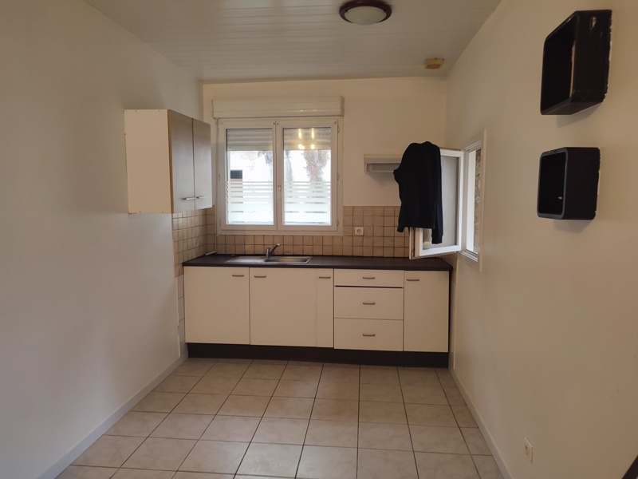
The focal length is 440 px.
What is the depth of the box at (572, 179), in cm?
154.7
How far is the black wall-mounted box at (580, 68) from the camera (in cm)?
153.5
